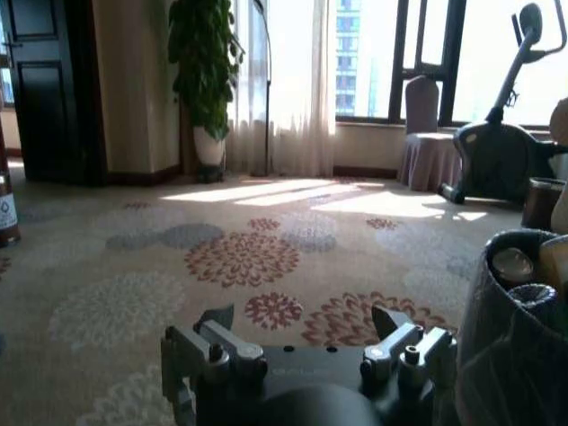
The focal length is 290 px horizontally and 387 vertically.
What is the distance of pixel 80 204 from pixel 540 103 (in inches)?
179.96

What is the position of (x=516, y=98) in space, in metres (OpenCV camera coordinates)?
(2.136, -0.791, 2.631)

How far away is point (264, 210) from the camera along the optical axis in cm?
216.2

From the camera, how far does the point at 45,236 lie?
1.605 meters

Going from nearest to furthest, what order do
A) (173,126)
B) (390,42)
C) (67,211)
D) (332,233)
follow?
(332,233), (67,211), (173,126), (390,42)

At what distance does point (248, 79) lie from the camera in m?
3.424

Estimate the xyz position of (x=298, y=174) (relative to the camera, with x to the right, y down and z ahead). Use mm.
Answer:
(176, -343, 3490)

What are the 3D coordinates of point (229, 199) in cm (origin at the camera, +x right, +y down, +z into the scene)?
(-44.6, -8.1, 240.0)

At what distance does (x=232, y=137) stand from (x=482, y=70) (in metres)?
3.014

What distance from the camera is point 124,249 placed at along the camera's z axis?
1497 mm

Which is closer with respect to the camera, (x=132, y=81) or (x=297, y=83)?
(x=132, y=81)

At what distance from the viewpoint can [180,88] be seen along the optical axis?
2901mm

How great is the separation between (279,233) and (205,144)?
1463mm

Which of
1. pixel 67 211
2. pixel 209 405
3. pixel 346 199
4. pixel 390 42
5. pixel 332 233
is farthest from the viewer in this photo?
pixel 390 42

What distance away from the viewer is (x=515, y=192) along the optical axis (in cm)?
257.4

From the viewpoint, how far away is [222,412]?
11.7 cm

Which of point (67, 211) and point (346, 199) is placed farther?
point (346, 199)

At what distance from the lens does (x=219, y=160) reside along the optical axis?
2984mm

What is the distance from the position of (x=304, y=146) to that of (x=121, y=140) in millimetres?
1886

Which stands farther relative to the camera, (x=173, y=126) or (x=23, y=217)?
(x=173, y=126)

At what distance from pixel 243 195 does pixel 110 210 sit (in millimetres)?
996

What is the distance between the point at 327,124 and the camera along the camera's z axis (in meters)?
3.417

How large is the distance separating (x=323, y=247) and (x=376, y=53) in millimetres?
2569
